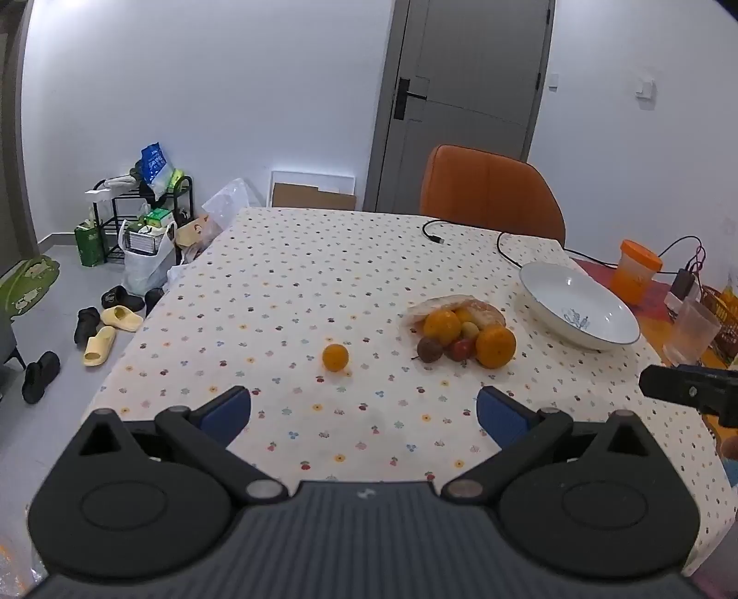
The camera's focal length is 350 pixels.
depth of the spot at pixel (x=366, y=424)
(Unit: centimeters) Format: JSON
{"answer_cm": 25.5}
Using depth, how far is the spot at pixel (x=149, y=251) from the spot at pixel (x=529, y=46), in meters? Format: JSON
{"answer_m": 2.285}
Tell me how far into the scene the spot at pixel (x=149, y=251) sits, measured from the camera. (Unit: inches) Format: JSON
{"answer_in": 56.5}
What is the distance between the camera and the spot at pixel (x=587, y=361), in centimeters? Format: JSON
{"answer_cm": 35.6}
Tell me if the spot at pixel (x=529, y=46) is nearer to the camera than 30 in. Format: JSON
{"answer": false}
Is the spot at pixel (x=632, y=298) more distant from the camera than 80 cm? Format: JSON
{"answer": false}
